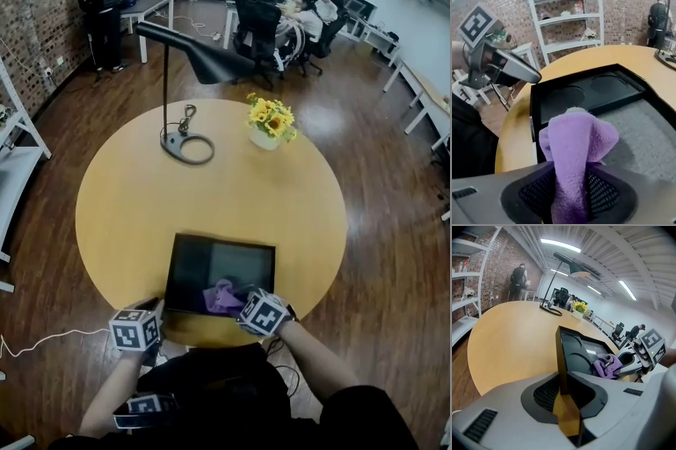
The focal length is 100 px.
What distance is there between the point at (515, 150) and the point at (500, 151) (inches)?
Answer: 1.5 in
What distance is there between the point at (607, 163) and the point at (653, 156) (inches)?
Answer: 2.6 in
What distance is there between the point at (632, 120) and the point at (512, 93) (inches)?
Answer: 83.1 in
